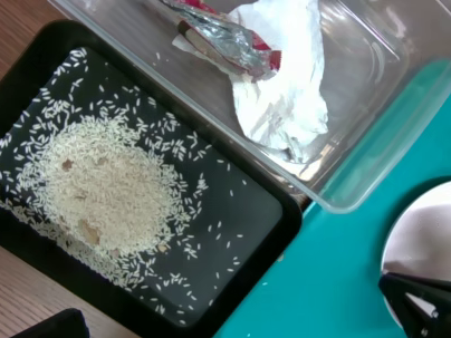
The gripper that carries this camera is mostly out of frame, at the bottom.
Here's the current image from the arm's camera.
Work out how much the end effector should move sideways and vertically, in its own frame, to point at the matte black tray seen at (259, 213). Left by 0.3 centimeters, down by 9.9 centimeters.
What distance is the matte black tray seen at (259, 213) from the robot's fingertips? Roughly 27.2 centimeters.
